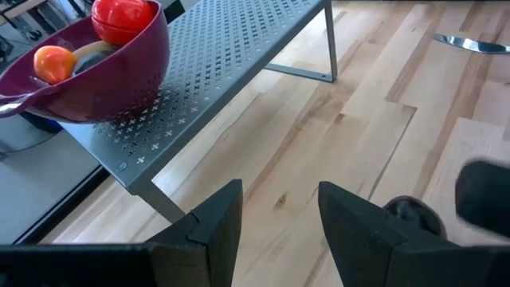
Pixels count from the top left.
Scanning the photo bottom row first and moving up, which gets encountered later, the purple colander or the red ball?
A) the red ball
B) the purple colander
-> A) the red ball
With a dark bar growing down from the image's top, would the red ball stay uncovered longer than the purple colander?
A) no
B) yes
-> A) no
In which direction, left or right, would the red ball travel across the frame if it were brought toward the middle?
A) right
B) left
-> A) right
